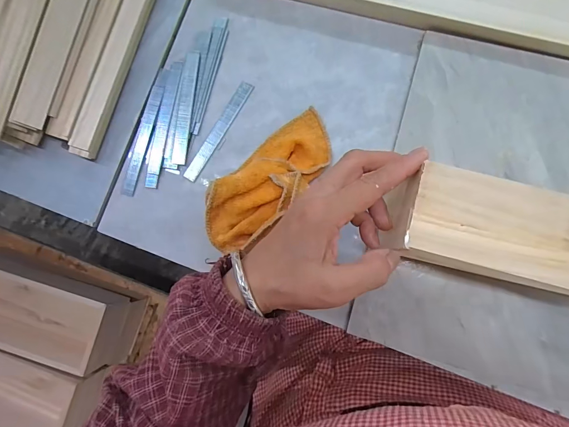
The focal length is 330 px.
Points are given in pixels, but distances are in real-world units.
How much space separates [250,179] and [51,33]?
244mm

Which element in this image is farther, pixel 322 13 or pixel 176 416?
pixel 322 13

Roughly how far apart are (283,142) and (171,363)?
21.4cm

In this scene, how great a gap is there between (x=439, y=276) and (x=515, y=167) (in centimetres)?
12.3

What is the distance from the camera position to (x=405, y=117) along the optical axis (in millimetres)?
319

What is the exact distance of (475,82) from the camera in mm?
316

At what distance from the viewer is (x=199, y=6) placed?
1.155 ft

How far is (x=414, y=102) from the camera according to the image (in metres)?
0.318

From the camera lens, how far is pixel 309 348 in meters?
0.363

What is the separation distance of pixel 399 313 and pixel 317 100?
0.219 metres

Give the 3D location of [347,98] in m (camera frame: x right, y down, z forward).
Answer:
(0.063, -0.115, 0.331)

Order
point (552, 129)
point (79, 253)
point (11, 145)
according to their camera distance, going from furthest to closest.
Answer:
point (79, 253) → point (11, 145) → point (552, 129)

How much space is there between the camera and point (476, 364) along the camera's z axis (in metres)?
0.292

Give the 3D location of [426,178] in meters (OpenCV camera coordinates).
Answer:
(0.091, -0.022, 0.212)

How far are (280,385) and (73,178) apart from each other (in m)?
0.312

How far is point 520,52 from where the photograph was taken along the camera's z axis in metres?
0.314

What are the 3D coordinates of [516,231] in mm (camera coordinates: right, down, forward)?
(144, 11, 205)

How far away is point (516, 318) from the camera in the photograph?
0.963 feet

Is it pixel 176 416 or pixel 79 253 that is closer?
pixel 176 416

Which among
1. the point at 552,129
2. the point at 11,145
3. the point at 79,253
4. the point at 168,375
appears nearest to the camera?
the point at 168,375

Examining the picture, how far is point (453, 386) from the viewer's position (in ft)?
1.004

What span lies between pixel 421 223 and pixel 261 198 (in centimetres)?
14.1

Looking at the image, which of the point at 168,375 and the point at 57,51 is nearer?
the point at 168,375
